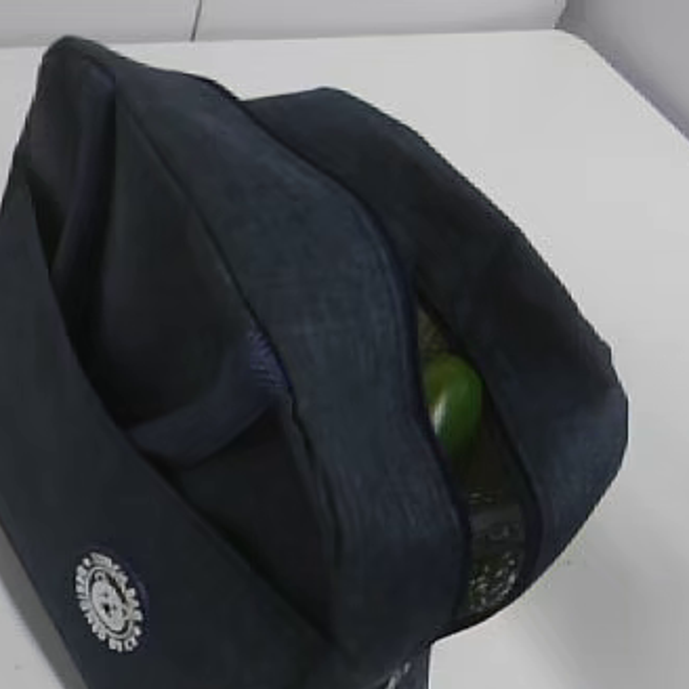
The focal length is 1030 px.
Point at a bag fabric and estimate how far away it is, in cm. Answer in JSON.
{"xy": [219, 288], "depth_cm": 27.4}
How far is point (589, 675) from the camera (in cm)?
48.9
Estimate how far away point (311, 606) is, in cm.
28.8
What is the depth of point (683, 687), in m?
0.50
